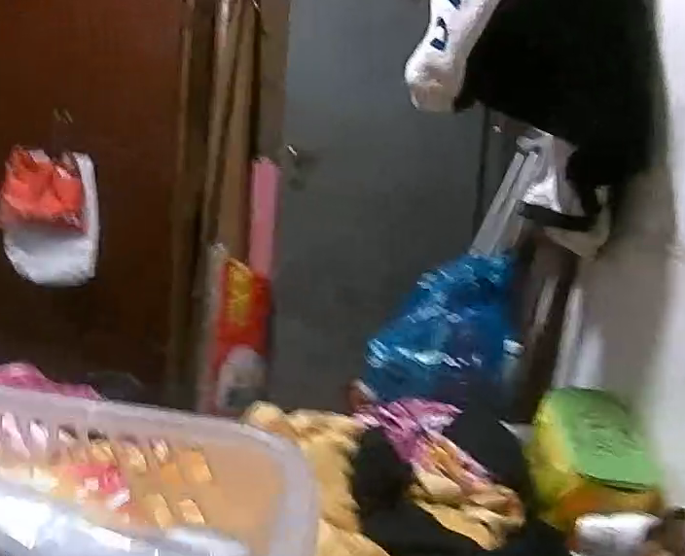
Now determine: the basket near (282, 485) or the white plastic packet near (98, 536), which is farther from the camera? the basket
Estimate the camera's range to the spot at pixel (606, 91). Around 1.19 m.
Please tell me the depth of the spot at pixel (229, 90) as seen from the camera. 2.63 m or so.
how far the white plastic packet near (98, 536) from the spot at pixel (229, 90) My estimate is 2.54 m.
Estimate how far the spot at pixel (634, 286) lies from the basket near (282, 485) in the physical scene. Just about 1.12 m.
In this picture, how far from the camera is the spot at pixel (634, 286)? Roughly 1.27 m.
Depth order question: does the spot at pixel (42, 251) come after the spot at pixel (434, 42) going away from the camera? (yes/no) yes
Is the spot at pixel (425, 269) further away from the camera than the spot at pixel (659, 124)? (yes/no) yes
